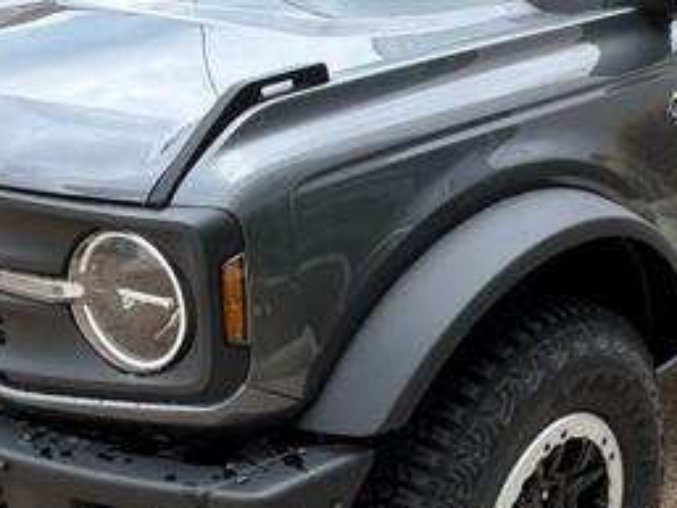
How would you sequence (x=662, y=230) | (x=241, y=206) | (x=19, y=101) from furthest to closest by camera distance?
(x=662, y=230) → (x=19, y=101) → (x=241, y=206)

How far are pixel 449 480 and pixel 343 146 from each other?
590mm

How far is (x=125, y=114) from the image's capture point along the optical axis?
2040 millimetres

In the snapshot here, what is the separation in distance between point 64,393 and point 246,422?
1.01 ft

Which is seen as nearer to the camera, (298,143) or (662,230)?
(298,143)

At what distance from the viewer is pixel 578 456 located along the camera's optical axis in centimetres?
243

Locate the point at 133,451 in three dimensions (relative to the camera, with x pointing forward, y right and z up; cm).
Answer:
(201, -32, -31)

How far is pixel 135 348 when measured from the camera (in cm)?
194

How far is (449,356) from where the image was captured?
204 centimetres

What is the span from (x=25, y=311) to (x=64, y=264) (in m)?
0.13

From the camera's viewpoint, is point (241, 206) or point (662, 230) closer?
point (241, 206)

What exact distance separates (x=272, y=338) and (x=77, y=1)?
1363 millimetres

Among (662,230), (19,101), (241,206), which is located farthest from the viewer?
(662,230)

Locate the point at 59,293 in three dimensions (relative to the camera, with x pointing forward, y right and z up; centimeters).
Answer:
(197, -43, -6)

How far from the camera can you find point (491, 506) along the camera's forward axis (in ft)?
7.17

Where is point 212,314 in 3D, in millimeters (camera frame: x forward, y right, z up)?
(1831, -182, -87)

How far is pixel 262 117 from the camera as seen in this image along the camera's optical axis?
1.93m

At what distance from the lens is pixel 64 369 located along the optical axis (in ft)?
6.59

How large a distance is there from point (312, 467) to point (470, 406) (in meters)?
0.35

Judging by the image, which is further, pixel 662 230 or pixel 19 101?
pixel 662 230

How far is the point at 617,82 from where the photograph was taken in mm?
2474

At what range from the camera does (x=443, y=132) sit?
2125mm

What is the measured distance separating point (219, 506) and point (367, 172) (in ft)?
1.85
